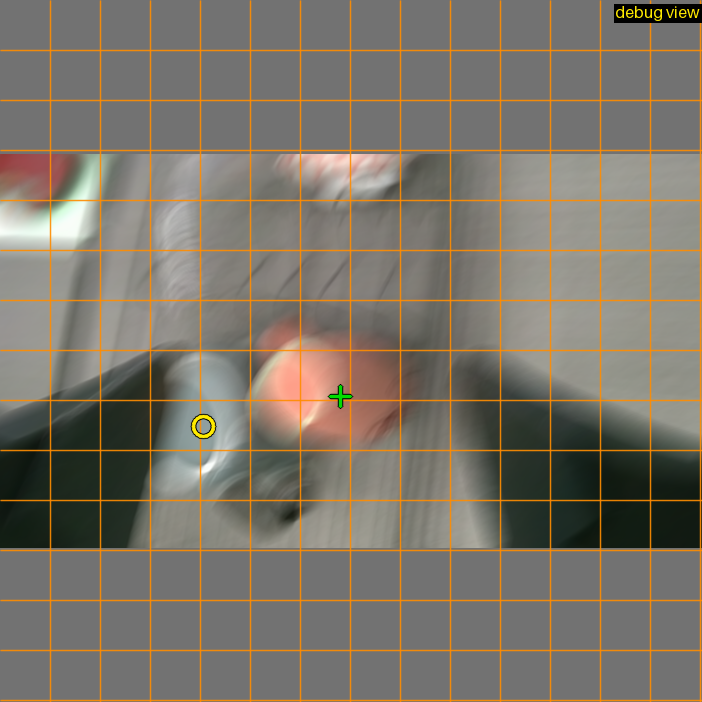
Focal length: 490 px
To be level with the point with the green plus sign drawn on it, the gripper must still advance 4.5 centimeters.
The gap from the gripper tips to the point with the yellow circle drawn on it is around 15.9 centimeters.
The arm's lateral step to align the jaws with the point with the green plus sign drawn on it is 1.2 centimeters to the right.
